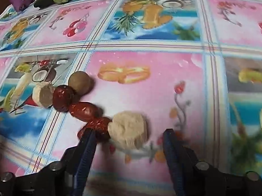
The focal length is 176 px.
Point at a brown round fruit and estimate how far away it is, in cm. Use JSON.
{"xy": [81, 82], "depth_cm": 15.2}
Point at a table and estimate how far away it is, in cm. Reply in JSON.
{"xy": [231, 31], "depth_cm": 17.7}
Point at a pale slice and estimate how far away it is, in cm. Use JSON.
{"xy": [43, 95], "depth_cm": 15.1}
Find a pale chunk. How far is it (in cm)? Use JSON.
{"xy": [130, 131], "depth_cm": 12.0}
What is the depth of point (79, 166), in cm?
7.9
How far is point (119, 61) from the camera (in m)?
0.180
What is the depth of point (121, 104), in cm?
14.8
